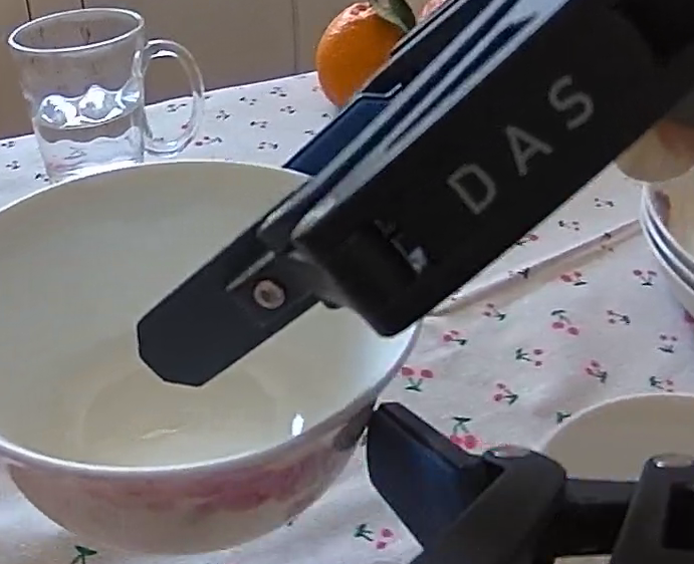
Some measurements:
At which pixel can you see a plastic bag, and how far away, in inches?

not in the image

Let me know the depth of the orange. (Unit: inches)

19.1

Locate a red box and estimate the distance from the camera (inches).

red box not visible

Tell me the distance from the viewpoint to the point at (x=146, y=506). (Unit: inches)

4.5

